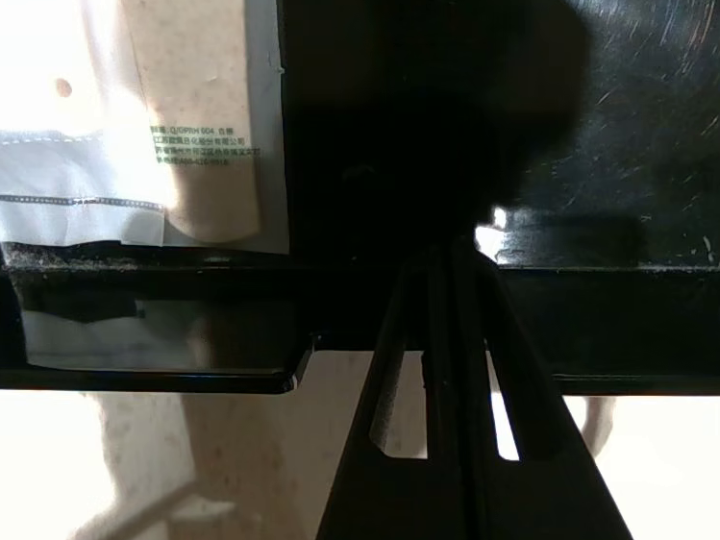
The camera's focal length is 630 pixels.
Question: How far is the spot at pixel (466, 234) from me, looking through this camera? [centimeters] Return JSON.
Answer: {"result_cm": 13.8}

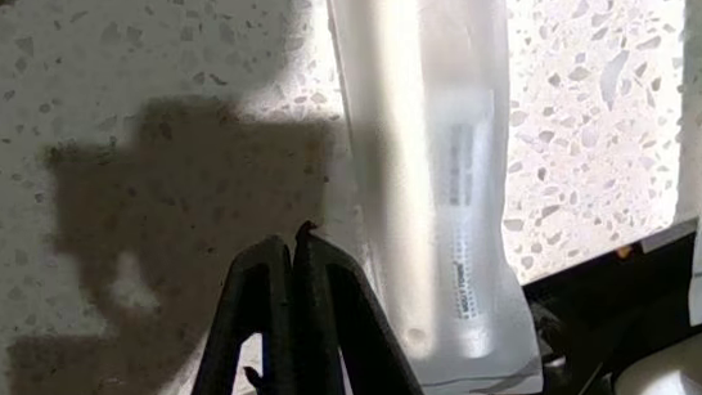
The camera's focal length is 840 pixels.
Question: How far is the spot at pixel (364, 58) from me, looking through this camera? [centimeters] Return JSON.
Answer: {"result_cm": 20.0}

